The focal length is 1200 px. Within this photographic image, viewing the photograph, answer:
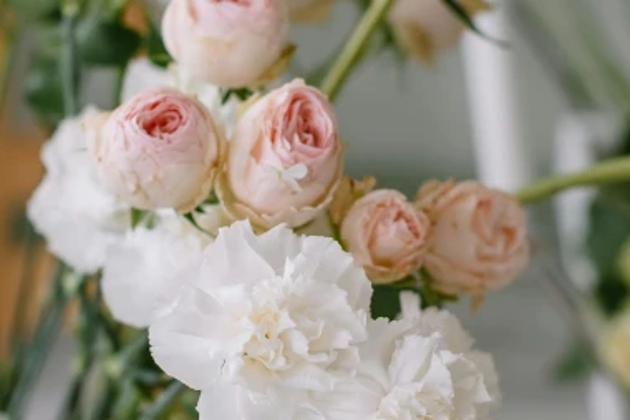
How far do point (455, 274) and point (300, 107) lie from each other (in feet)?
0.26

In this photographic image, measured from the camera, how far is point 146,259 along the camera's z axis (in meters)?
0.34

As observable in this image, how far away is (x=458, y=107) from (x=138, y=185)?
1.35m

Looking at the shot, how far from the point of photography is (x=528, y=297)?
167cm

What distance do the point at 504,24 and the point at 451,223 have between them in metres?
0.36

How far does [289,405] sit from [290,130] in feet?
0.23

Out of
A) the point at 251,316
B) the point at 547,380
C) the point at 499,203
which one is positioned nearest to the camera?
the point at 251,316

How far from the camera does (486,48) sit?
72cm

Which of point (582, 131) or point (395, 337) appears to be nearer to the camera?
point (395, 337)

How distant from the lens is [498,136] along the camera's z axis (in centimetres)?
74

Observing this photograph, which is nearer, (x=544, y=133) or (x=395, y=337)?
(x=395, y=337)

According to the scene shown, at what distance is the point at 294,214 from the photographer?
320 millimetres

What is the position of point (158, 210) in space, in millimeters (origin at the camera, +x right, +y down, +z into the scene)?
(-45, 0, 341)

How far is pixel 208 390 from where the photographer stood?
0.31m

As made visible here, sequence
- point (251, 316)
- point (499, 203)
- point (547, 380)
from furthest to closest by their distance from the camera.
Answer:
point (547, 380), point (499, 203), point (251, 316)

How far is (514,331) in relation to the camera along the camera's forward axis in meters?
1.64

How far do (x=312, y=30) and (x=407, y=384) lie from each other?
1272mm

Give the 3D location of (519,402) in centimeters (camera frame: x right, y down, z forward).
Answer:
(26, 24, 152)

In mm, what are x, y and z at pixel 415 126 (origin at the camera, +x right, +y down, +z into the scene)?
(137, -113, 1657)

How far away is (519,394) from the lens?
154cm

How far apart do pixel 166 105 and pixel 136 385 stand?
140mm

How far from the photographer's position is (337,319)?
0.30 m

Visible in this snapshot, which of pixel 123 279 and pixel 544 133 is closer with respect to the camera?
pixel 123 279
